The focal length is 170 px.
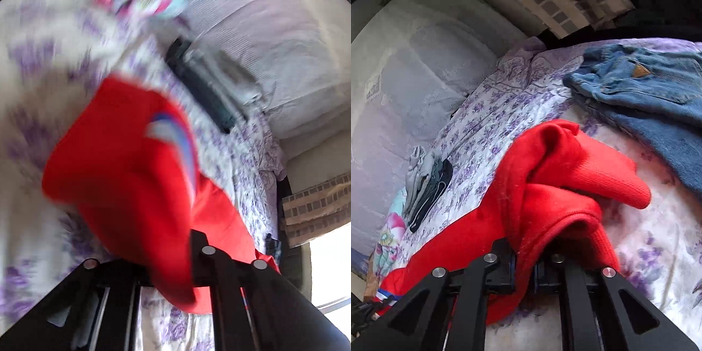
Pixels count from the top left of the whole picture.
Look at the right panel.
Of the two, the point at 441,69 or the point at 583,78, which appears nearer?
the point at 583,78

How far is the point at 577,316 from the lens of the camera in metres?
0.040

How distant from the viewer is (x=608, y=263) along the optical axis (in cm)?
6.8

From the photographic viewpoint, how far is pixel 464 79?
62.6cm

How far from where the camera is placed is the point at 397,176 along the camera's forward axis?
74.6 centimetres

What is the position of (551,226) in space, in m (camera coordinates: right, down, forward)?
(0.010, 0.021, 0.065)

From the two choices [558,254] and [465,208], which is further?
[465,208]

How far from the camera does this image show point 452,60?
566 millimetres

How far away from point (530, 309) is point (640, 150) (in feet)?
0.451

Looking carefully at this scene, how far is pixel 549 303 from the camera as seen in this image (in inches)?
3.23

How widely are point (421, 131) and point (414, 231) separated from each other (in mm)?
477

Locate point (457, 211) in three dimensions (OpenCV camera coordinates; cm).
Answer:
(-13.3, 6.8, 29.7)

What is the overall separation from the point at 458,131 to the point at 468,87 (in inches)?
8.60

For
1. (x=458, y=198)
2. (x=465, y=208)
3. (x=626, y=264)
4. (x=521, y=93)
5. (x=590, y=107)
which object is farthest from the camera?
(x=521, y=93)

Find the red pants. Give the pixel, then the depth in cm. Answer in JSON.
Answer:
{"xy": [549, 173], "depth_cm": 8.3}

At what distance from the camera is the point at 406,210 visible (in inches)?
18.79

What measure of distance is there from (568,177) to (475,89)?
0.743 m

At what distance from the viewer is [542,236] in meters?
0.066
